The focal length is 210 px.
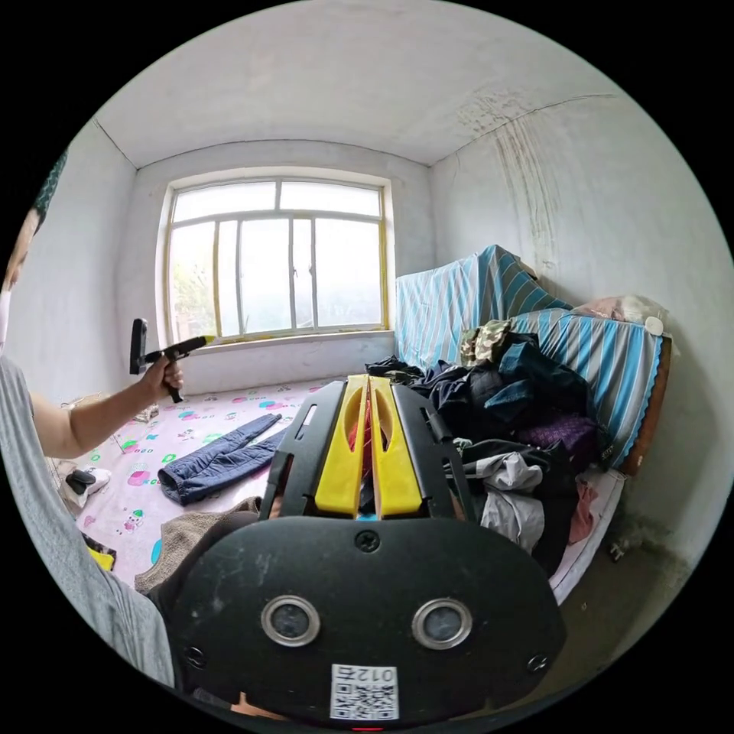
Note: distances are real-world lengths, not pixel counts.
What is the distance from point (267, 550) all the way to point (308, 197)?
10.952 feet

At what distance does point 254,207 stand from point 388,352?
102.77 inches

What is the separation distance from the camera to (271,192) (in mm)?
2010

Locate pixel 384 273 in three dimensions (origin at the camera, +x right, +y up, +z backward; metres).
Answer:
(0.244, 1.416, -2.818)

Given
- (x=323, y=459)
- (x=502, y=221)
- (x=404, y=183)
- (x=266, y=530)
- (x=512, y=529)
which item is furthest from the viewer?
(x=404, y=183)

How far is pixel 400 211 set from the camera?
247.0cm

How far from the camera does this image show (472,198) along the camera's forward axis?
1984 millimetres

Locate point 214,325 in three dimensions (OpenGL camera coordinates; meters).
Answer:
(-1.892, 0.603, -2.214)

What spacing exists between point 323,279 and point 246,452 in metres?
2.250

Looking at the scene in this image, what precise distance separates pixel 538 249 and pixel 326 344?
2540 mm

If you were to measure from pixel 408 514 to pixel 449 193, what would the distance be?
3657 mm

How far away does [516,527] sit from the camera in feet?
1.367

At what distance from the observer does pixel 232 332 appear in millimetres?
2348

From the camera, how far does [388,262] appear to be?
8.995 feet

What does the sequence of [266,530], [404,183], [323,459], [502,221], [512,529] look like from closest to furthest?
[266,530] → [323,459] → [512,529] → [502,221] → [404,183]

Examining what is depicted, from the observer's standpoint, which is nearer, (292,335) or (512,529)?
(512,529)

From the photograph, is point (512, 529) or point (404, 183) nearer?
point (512, 529)

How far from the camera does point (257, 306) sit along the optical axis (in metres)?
2.398

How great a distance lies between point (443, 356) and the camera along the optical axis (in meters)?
1.833

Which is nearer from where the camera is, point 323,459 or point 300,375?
point 323,459

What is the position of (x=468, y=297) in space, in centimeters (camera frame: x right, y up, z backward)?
(78.0, 59.1, -149.6)

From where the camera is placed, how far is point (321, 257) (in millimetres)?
2523

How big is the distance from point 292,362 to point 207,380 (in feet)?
3.661
